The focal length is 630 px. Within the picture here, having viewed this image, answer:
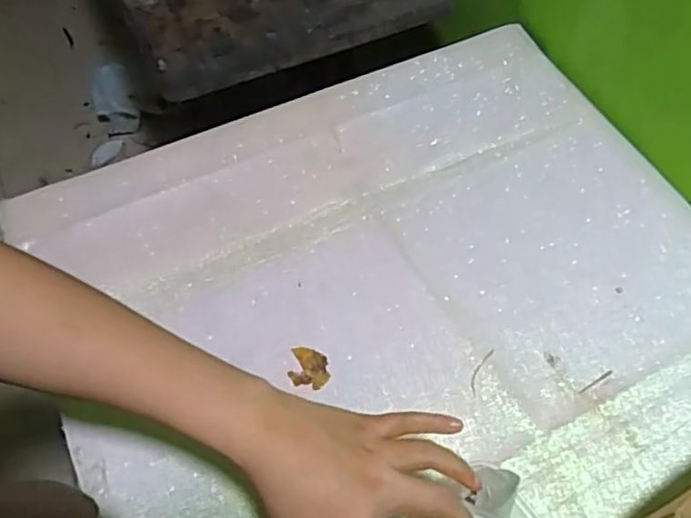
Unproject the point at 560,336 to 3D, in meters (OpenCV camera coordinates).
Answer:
(0.190, 0.067, 0.556)

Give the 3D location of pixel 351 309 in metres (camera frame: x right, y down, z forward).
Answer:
(0.007, 0.045, 0.574)

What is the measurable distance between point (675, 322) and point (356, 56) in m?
0.47

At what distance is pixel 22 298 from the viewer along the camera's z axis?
34.7 centimetres

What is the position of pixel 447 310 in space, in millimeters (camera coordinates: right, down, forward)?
(92, 45, 569)

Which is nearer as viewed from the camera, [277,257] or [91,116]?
[277,257]

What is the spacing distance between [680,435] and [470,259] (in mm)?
223

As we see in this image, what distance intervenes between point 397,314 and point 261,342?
0.12 m

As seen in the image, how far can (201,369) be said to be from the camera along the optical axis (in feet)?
1.22

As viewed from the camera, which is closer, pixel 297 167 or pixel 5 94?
pixel 297 167

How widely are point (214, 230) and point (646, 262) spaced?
0.41 meters

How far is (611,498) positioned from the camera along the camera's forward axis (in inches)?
19.39

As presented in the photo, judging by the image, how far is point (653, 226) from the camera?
0.61 metres

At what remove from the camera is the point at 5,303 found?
0.34m

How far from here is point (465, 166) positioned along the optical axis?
64.6 cm

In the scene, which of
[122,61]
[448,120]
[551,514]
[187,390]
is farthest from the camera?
[122,61]

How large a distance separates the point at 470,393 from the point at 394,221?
179 millimetres

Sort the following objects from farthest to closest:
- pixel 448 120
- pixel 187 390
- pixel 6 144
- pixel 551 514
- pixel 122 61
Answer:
pixel 6 144 > pixel 122 61 > pixel 448 120 > pixel 551 514 > pixel 187 390

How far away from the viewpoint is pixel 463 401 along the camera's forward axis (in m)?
0.53

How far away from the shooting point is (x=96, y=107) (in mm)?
1544

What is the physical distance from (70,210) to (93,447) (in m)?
0.23

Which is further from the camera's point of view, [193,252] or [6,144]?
[6,144]

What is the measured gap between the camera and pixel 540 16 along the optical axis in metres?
0.73
